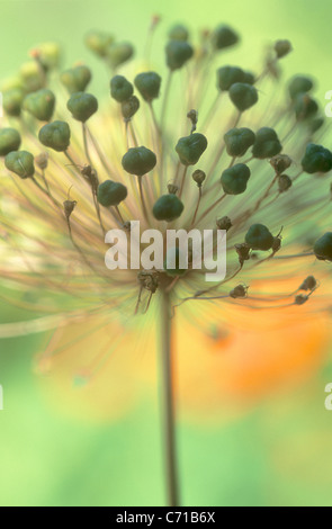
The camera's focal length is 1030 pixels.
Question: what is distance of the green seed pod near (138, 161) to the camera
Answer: 21.7 centimetres.

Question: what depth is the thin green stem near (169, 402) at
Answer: 23.4 centimetres.

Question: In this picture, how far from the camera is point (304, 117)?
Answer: 24.4 centimetres.

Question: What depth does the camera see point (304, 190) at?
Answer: 24.5 centimetres.

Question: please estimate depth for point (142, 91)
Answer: 23.6 centimetres.

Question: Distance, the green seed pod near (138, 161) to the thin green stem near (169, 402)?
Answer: 5.6 centimetres.

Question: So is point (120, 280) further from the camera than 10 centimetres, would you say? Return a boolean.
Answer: True

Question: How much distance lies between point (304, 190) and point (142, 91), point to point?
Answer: 4.5 centimetres.

